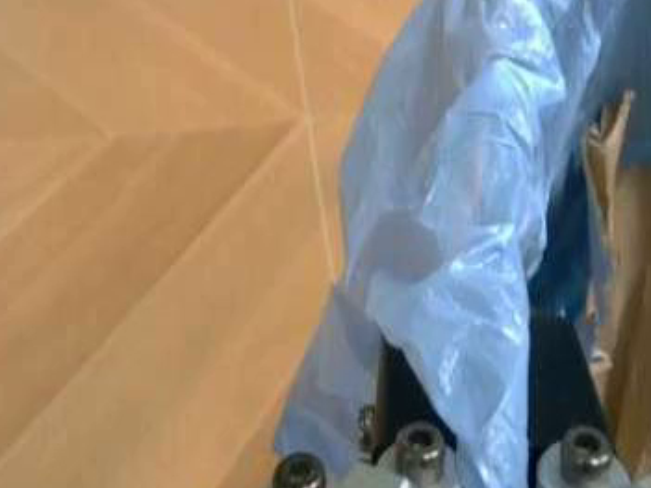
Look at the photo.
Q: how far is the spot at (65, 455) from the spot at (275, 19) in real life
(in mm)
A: 467 millimeters
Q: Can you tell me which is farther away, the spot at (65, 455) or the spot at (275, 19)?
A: The spot at (275, 19)
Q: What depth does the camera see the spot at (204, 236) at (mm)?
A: 621 millimeters
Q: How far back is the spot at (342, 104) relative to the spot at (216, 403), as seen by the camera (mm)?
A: 187 millimeters
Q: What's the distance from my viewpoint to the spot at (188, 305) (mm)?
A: 582 millimeters
